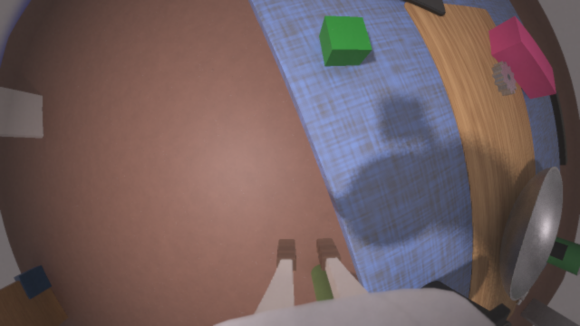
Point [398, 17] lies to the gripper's right.
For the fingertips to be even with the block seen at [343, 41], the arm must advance 20 mm.
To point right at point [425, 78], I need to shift 123 mm to the right and 128 mm up.
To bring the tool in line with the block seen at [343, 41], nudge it right.
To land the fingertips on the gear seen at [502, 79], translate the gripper 255 mm to the right, 151 mm up and 37 mm forward.
